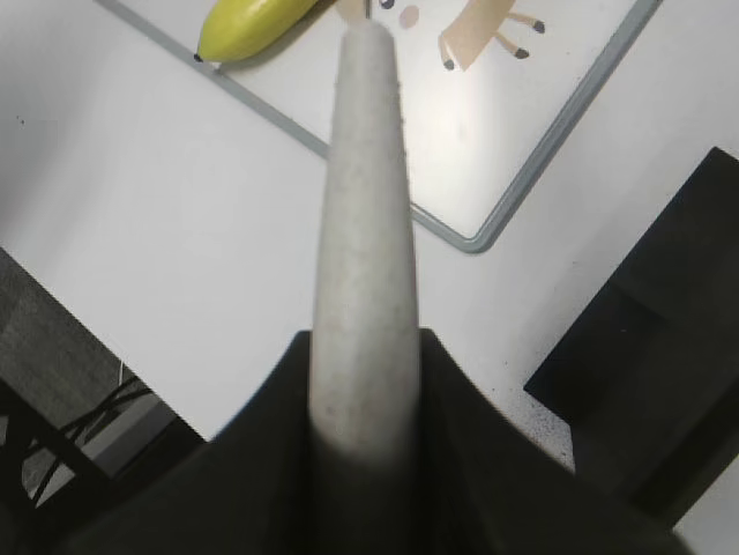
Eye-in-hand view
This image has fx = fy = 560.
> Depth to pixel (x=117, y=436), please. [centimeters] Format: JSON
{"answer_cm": 75.1}
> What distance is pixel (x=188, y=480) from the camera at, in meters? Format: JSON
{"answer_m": 0.068}
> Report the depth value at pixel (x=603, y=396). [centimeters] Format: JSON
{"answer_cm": 28.4}
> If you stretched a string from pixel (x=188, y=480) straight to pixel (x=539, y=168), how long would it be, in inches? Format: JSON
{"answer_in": 10.7}
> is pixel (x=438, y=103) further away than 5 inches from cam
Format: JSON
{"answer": true}
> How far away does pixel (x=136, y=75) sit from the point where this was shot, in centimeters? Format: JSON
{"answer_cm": 38.1}
